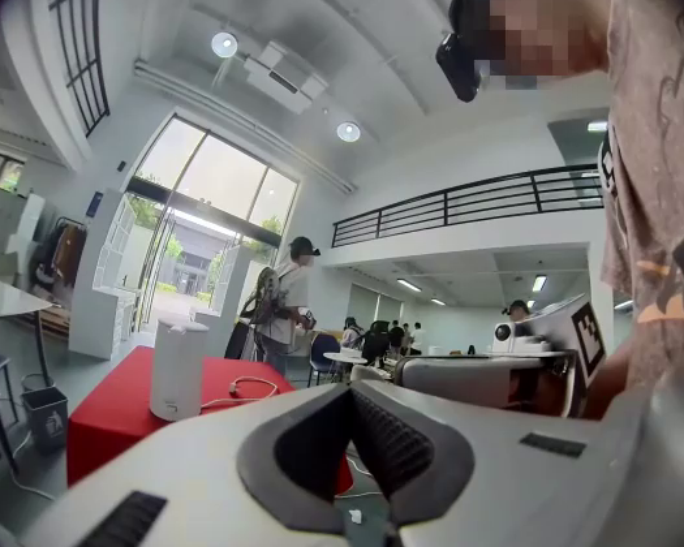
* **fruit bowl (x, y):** not found
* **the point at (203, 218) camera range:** 3.07 meters
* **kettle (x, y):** (175, 367)
